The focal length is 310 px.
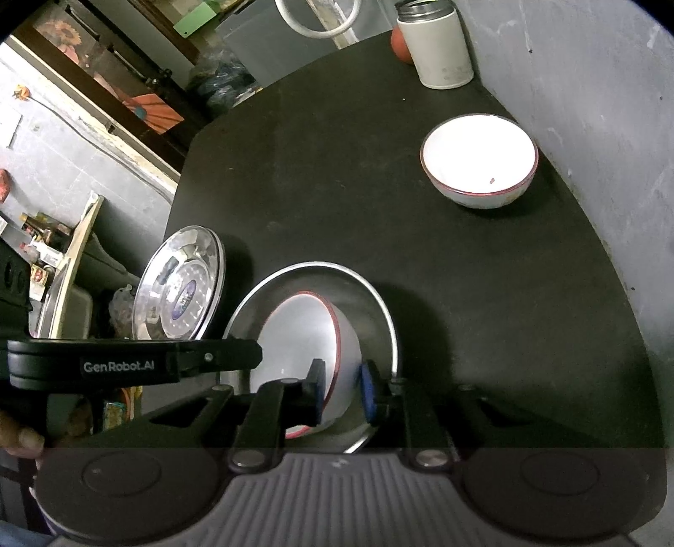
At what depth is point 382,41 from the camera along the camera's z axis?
400 millimetres

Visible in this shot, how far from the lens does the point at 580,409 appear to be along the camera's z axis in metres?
0.136

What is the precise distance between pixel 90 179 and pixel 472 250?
118.2 centimetres

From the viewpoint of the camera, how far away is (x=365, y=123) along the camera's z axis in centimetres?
31.6

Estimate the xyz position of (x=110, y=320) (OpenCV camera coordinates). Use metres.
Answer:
(-0.984, 0.135, 1.067)

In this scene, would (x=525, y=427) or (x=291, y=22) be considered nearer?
(x=525, y=427)

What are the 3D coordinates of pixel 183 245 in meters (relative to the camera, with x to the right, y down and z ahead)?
(-0.184, -0.051, 0.330)

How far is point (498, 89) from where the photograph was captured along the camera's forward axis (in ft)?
0.795

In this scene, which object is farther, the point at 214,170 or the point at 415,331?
the point at 214,170

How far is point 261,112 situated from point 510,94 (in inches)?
15.23

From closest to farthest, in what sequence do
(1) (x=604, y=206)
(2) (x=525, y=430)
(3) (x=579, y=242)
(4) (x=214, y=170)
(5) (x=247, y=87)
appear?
(2) (x=525, y=430), (1) (x=604, y=206), (3) (x=579, y=242), (4) (x=214, y=170), (5) (x=247, y=87)

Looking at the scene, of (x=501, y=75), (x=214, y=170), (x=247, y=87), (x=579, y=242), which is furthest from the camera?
(x=247, y=87)

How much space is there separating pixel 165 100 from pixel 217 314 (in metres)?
1.540

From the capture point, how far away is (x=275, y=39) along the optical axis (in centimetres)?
83.0

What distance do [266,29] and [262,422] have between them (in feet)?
3.936

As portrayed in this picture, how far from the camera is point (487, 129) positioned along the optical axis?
0.653 feet

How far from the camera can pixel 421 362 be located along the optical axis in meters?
0.195

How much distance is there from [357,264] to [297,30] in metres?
0.576

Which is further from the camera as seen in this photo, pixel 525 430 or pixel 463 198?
pixel 463 198

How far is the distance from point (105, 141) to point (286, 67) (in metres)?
0.698

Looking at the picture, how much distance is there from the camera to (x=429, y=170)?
0.675 feet

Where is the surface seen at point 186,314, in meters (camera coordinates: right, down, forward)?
(-0.167, 0.027, 0.308)

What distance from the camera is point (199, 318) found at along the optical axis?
26.3 cm
